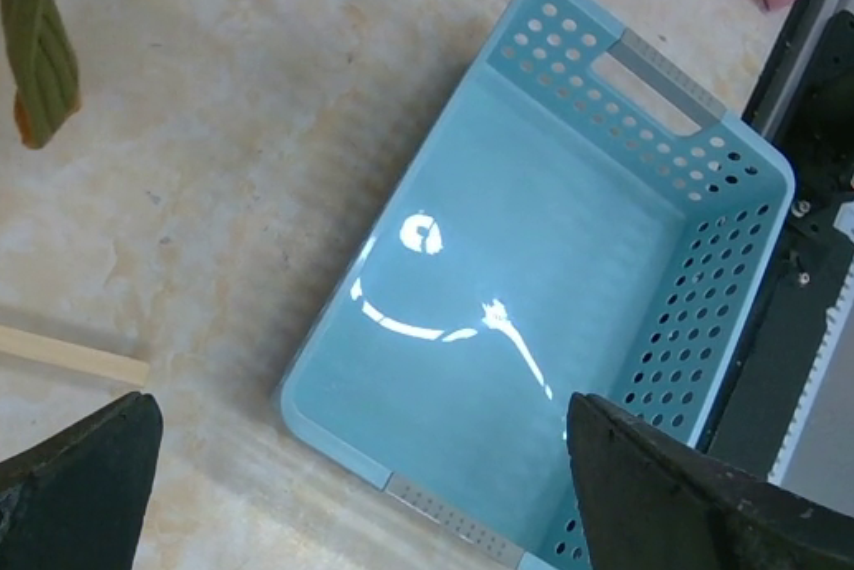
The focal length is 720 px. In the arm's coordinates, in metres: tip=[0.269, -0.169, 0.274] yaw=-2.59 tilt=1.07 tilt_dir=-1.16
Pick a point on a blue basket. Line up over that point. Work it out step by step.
Blue basket: pixel (555, 271)
Where the gripper would land: (241, 440)
Error right in the image: about 0.200 m
Error up in the image: about 0.109 m
Image right, in the arm's axes = (cos(yaw), sin(yaw)) = (cos(-2.59), sin(-2.59)) = (-0.852, -0.524)
Image up, in the arm's axes = (-sin(yaw), cos(yaw)) = (0.524, -0.852)
Move = error right * image right + error up * image up = 0.200 * (-0.852, -0.524) + 0.109 * (0.524, -0.852) = (-0.113, -0.198) m
Goal = tip + move = (0.269, -0.169) + (-0.113, -0.198) = (0.156, -0.367) m
Distance to move = sqrt((-0.113)^2 + (-0.198)^2) = 0.228 m
Already lined up (within 0.02 m)? 0.228 >= 0.02, so no
